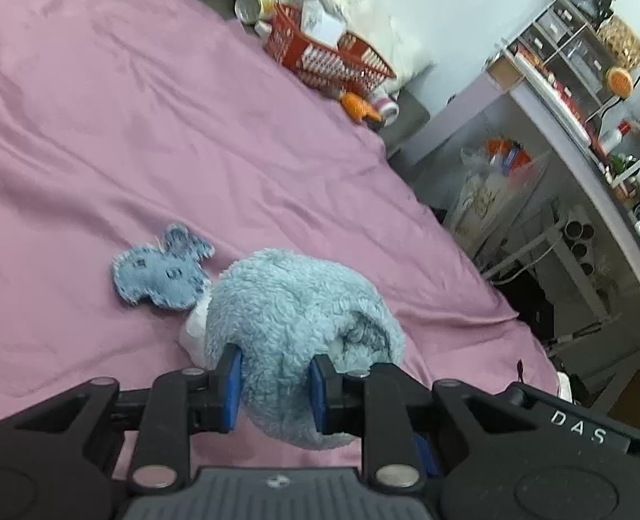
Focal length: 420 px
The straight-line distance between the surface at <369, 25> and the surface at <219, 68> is 0.46 m.
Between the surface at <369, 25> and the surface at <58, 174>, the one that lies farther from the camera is the surface at <369, 25>.
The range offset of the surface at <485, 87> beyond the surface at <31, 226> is 0.25 m.
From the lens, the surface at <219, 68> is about 0.42 m away.
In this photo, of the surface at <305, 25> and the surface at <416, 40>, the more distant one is the surface at <416, 40>.
